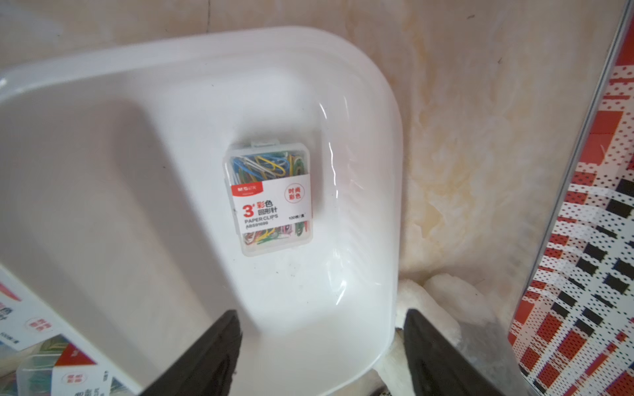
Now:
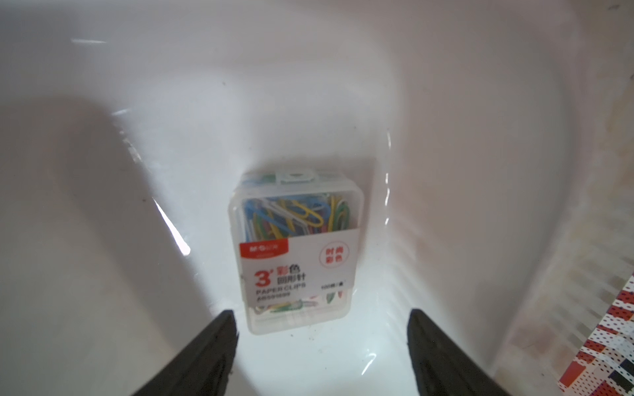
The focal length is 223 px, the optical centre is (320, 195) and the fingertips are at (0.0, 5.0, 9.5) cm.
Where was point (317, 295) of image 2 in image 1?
[287, 224]
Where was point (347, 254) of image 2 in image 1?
[303, 193]
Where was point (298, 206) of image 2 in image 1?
[268, 163]
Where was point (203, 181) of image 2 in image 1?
[203, 151]
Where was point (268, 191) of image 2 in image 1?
[246, 152]
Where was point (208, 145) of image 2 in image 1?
[205, 126]
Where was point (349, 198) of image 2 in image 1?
[302, 156]
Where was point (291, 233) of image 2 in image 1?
[264, 179]
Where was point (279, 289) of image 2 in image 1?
[260, 219]
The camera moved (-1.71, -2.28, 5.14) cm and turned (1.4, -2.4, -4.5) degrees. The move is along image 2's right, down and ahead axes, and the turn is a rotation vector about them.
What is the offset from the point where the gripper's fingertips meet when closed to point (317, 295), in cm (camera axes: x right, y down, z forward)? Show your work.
In image 1: (287, 224)
Lens distortion: small
Corrected for the turn = (287, 224) rotated by (-1.4, 2.4, 4.5) degrees = (294, 227)
Parallax in y = 227 − 295 = -68 px
Pixels from centre = 227 − 195 = 32 px
Depth = (focal length × move down − pixels from centre × move ahead) / parallax = (223 × (-2.28) − 32 × 5.14) / (-68) = (-508.44 − 164.48) / (-68) = -672.92 / (-68) = 9.9 cm
Right of the camera ≈ -0.1 cm
Down from the camera ≈ 4.1 cm
Offset = (right, down, depth) − fingertips = (-0.1, 4.1, 9.9) − (0.0, 5.0, 9.5) = (-0.1, -0.9, 0.4) cm
Between the fingers? maybe
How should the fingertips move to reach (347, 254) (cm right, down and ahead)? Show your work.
In image 1: (303, 193)
Lens distortion: small, but non-square pixels can throw off triangulation
Depth by eye ≈ 9.7 cm
Right of the camera ≈ 1.2 cm
Down from the camera ≈ 2.4 cm
Offset = (right, down, depth) − fingertips = (1.2, 2.4, 9.7) − (0.0, 5.0, 9.5) = (1.2, -2.6, 0.2) cm
Between the fingers? no
